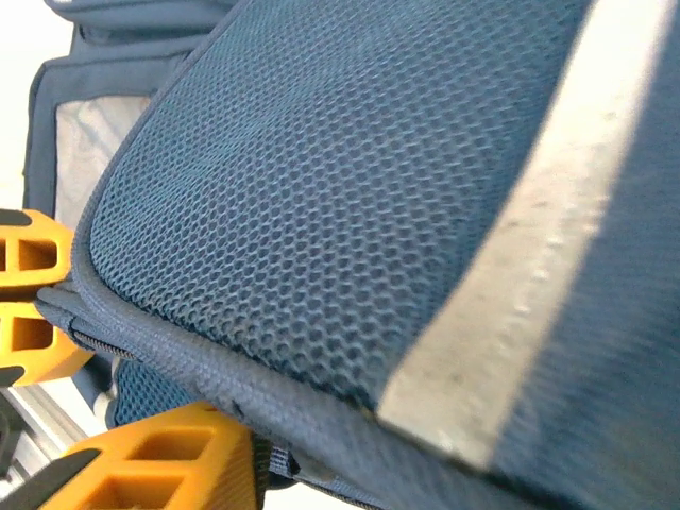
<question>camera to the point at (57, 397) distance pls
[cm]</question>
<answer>Roughly 30.8 cm</answer>
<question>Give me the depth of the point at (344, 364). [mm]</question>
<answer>Roughly 61 mm</answer>
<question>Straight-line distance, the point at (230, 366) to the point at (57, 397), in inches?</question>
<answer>Roughly 12.8 in</answer>
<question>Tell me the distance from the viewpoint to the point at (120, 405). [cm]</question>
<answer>Roughly 13.3 cm</answer>
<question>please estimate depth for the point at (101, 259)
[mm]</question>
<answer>Roughly 90 mm</answer>
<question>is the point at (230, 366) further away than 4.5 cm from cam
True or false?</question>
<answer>True</answer>
